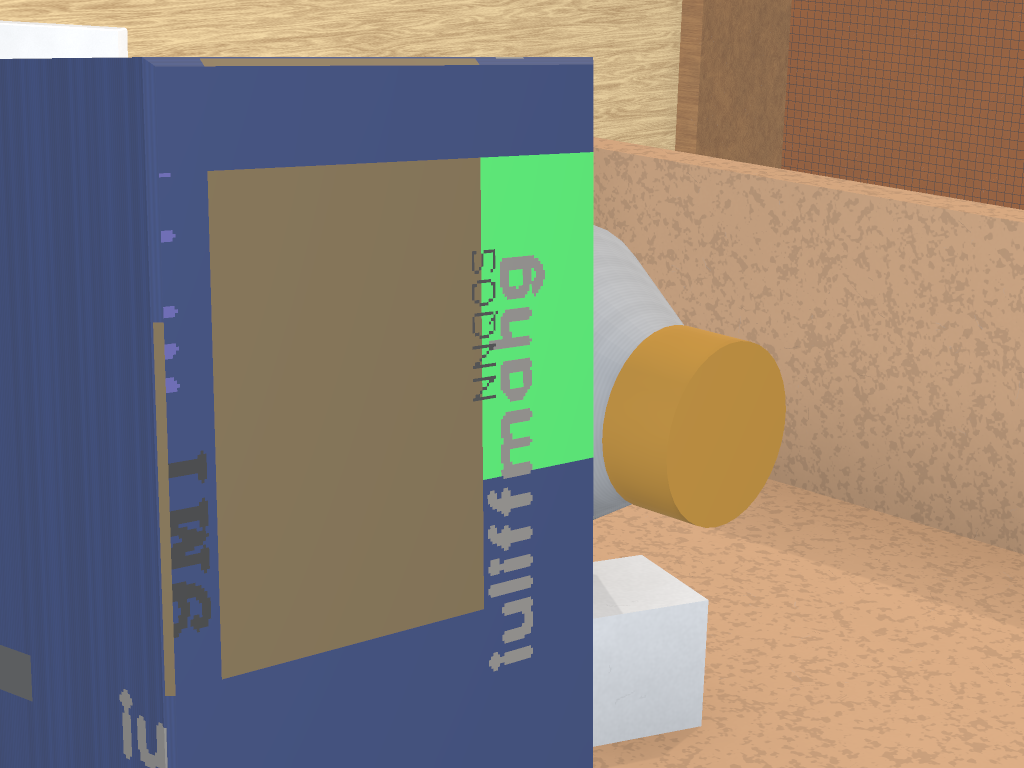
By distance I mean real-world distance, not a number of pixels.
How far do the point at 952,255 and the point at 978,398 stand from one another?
3.2 centimetres

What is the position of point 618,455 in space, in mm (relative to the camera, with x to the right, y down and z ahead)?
(16, 11, 316)

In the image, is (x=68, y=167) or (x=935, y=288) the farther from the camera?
(x=935, y=288)

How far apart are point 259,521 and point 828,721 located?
193 millimetres

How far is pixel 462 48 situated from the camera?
3712mm

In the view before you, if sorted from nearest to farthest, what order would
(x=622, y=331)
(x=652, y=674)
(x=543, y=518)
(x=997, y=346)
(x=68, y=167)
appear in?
(x=68, y=167)
(x=543, y=518)
(x=622, y=331)
(x=652, y=674)
(x=997, y=346)

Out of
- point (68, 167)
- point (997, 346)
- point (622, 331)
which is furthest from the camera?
point (997, 346)

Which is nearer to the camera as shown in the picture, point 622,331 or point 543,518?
point 543,518

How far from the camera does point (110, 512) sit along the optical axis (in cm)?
18.6

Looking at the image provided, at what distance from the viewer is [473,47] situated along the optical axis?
3.73 metres

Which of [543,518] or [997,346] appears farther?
[997,346]

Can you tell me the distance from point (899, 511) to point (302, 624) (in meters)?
0.29

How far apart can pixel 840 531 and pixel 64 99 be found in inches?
11.76

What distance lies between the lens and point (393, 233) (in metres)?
0.20

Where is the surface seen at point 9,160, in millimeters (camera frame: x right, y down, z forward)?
(-47, -21, 191)

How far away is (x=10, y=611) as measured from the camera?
0.656 feet

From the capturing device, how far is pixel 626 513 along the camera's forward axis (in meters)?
0.46

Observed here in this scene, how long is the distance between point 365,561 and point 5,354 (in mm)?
40

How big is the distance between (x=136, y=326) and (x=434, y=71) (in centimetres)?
4.0

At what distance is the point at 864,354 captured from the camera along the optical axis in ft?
1.52

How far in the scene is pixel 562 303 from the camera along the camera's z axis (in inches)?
8.44

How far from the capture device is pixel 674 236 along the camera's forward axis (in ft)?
1.62

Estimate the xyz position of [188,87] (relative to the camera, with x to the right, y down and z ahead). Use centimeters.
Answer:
(-2.8, -2.6, 17.7)
